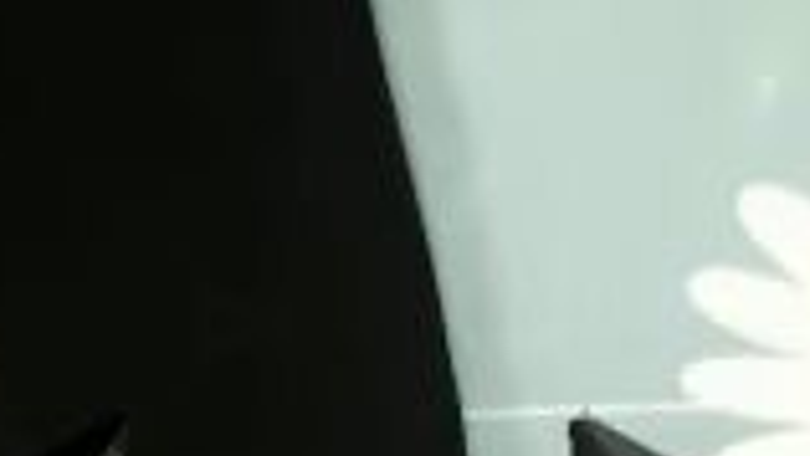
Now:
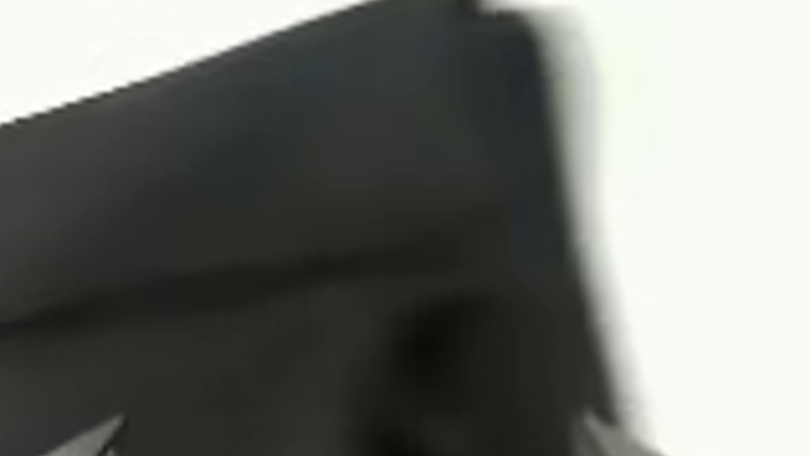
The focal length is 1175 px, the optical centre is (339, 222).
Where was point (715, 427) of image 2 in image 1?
out of view
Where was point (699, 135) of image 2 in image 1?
out of view
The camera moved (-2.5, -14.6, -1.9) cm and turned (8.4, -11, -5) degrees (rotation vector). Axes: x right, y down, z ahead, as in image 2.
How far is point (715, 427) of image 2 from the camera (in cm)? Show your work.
In image 1: out of view, so can't triangulate
Estimated depth ≈ 22.7 cm
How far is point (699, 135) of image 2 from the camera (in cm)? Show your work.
In image 1: out of view, so can't triangulate
Estimated depth ≈ 21.1 cm
